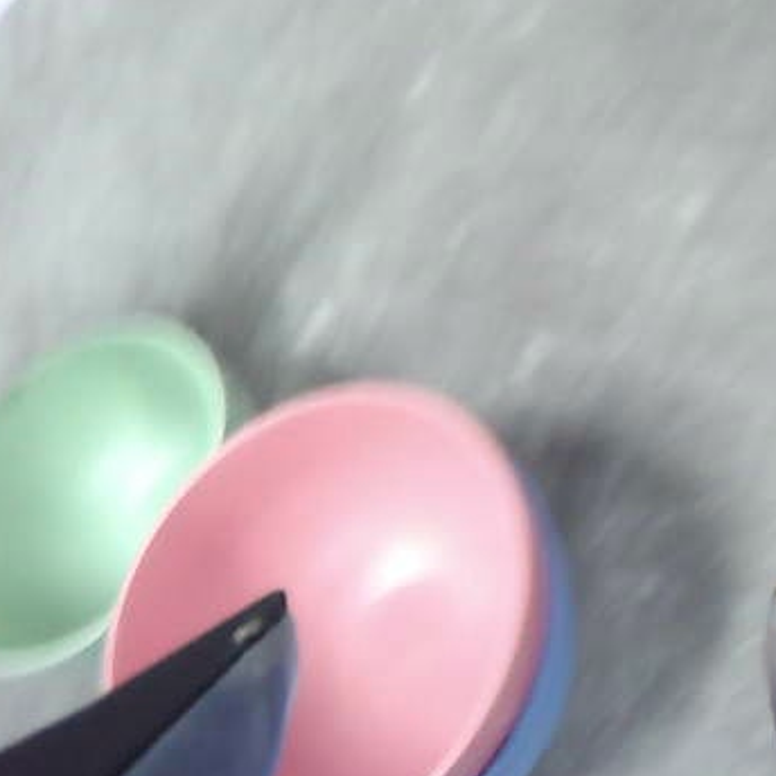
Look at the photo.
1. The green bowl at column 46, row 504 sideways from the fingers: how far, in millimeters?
222 mm left
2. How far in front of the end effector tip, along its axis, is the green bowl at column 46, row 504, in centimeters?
30.8 cm
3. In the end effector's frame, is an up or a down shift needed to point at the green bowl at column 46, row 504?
down
